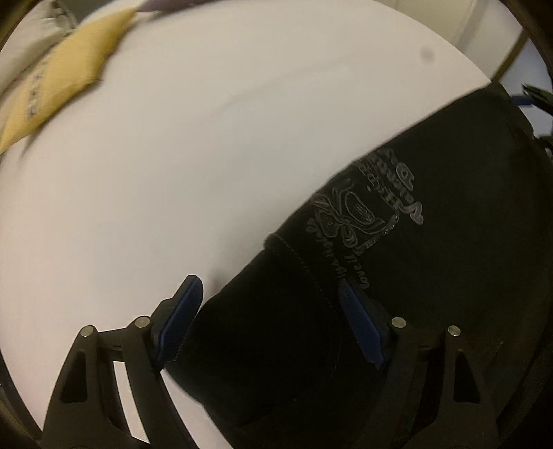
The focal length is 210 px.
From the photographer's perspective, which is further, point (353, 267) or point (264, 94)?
point (264, 94)

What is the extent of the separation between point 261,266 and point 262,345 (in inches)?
1.90

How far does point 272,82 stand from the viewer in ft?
0.613

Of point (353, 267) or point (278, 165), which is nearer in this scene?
point (353, 267)

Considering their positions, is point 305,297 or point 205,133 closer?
point 305,297

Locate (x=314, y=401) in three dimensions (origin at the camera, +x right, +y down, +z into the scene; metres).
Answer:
(0.028, 0.113, 0.102)

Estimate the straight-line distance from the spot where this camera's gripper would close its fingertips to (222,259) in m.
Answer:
0.040

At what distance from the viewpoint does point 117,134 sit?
18.6cm

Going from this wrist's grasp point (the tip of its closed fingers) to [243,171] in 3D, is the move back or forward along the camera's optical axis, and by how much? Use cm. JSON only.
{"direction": "forward", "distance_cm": 3.2}

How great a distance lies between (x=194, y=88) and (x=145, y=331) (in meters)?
0.234

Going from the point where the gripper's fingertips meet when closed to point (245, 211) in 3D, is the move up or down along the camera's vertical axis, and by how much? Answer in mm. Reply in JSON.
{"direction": "up", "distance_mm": 45}

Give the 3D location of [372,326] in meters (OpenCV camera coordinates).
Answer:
(0.040, 0.040, 0.072)

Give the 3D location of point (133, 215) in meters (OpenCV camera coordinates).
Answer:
(-0.120, -0.010, 0.159)

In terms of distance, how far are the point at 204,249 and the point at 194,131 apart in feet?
0.360

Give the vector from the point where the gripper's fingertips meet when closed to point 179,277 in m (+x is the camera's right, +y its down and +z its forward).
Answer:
(-0.067, 0.003, 0.015)

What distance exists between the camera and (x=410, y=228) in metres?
0.125

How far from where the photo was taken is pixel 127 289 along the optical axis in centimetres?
14.4

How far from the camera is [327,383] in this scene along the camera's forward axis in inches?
4.12

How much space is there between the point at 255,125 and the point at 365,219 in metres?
0.121

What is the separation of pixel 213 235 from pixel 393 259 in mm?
125

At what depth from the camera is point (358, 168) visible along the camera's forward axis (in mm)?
138

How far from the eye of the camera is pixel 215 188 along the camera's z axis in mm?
160

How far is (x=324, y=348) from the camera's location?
11.0 centimetres

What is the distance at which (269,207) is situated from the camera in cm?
15.4

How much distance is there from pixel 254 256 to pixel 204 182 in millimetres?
70
